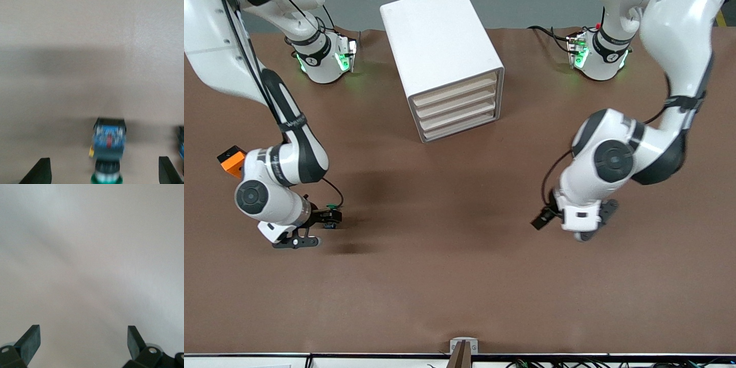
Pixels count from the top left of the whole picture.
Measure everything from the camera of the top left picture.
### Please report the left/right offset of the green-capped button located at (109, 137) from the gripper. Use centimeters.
right: 0.4 cm

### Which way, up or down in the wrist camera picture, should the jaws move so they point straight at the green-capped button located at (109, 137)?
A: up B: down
A

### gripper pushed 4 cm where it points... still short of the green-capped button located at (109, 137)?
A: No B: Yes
A

